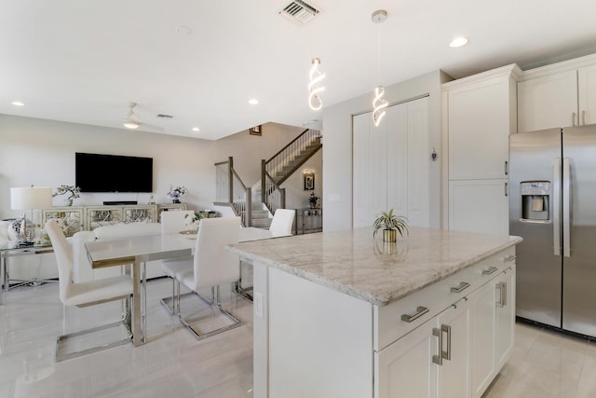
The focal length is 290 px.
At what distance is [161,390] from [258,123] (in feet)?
15.0

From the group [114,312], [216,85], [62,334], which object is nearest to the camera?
[62,334]

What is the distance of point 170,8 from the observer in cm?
213

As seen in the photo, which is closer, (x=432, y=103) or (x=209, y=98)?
(x=432, y=103)

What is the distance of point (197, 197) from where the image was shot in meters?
7.47

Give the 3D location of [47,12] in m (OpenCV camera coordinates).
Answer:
(-1.90, -1.41, 2.17)

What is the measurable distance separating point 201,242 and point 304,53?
2.03 meters

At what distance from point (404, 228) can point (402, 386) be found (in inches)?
52.7

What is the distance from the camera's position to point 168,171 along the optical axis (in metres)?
6.98

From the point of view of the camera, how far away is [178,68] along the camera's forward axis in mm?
3133

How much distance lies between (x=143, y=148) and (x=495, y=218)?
6853 millimetres

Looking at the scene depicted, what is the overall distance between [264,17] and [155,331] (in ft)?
9.31

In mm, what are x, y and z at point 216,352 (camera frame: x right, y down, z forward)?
(-646, 1217, 2270)

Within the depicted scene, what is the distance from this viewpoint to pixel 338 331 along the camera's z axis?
107 centimetres

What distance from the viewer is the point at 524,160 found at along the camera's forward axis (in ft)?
8.77

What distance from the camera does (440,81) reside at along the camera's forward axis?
10.5 ft

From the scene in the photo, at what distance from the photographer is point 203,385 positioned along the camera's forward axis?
189 cm

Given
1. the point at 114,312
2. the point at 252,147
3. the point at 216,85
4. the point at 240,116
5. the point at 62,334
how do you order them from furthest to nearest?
the point at 252,147
the point at 240,116
the point at 216,85
the point at 114,312
the point at 62,334

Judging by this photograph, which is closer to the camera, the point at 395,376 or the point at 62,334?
the point at 395,376

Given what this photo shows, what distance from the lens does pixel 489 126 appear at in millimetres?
2947

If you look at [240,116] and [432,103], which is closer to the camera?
[432,103]

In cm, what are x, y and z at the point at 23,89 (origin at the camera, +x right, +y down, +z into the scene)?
(-358, -143, 374)

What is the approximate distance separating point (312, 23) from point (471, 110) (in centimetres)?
194
